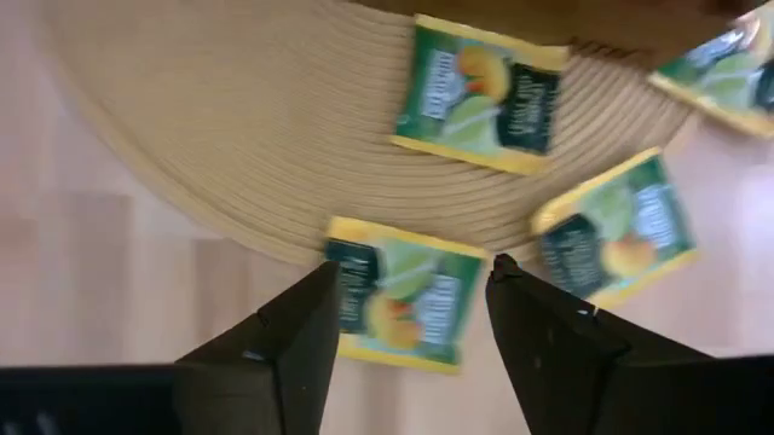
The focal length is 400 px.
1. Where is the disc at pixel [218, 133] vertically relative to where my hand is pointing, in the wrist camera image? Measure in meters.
0.026 up
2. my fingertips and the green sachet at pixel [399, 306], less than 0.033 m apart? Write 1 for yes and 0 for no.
0
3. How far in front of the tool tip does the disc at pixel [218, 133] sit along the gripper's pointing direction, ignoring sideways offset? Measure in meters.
0.091
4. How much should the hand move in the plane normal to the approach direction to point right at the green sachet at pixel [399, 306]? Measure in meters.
0.003 left, then 0.049 down
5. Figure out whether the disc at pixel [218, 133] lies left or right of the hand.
left
